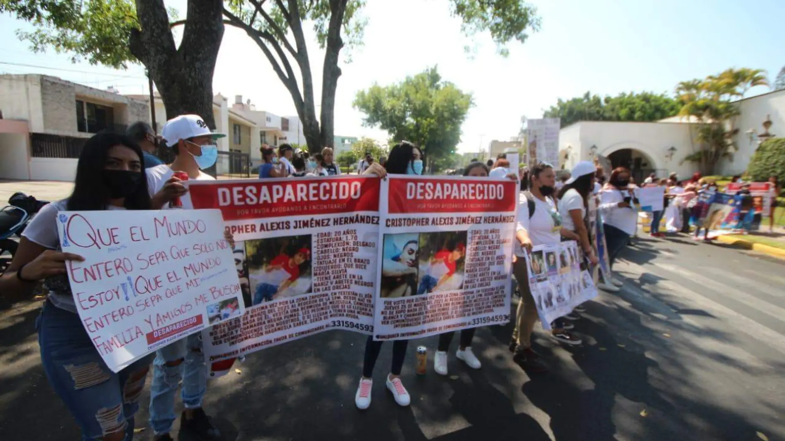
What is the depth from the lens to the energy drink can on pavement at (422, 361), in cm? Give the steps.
Opposite edges: (421, 345), (421, 375)
Physical span parallel to the image plane ~ 25.7 cm
Span in the image = 375 - 345 = 30 px
Focal length ~ 400 px
Depth = focal length * physical span / span in the image = 400 * 25.7 / 30 = 342.7 cm
